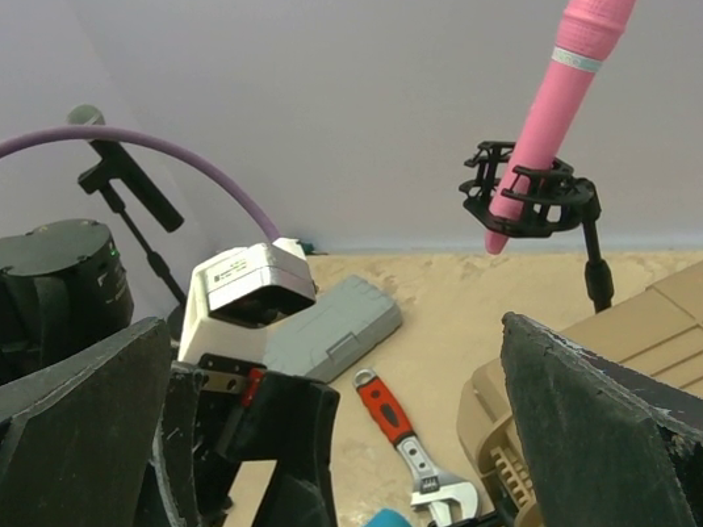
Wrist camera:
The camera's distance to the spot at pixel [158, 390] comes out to 13.4 centimetres.
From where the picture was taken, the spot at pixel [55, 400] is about 9.0 centimetres away.
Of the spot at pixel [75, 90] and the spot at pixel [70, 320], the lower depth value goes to the spot at pixel [70, 320].
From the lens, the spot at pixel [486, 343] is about 72.3 centimetres away.
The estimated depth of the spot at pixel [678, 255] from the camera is 72.6 centimetres.
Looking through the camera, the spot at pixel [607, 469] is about 9.3 centimetres away.
